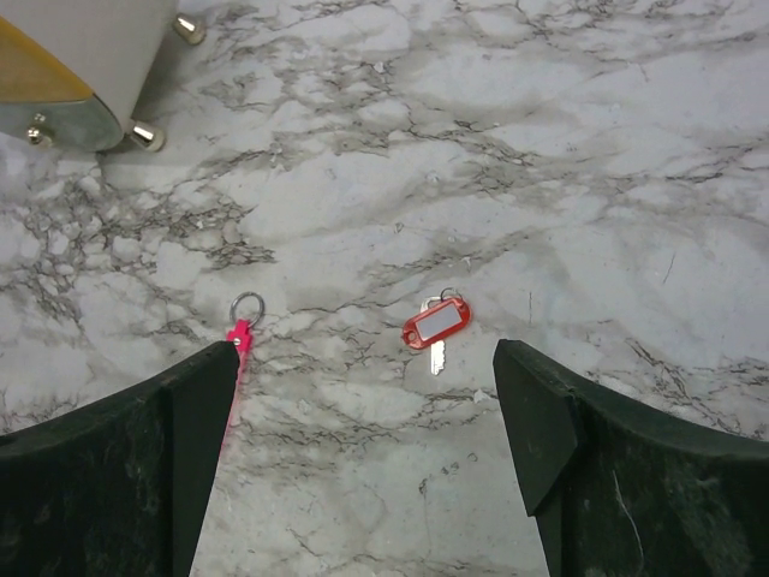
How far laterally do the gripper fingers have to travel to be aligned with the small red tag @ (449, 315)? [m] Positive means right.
0.050
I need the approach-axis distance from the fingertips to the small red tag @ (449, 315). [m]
0.105
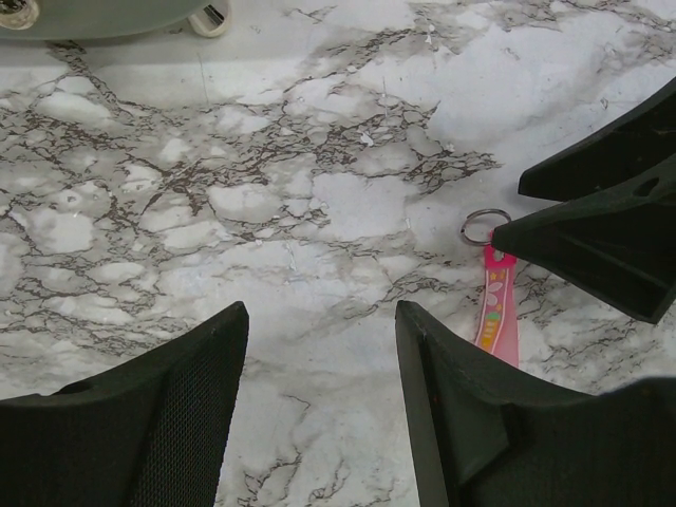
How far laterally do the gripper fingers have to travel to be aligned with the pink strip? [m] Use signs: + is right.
0.100
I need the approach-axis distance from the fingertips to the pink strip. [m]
0.041
